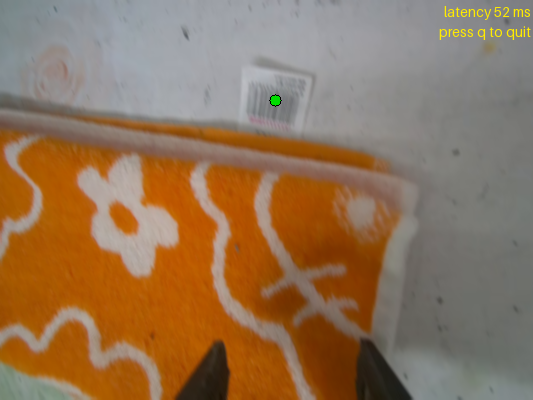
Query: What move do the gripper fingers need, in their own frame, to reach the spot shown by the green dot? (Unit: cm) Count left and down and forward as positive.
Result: [0.6, -6.5, 6.6]
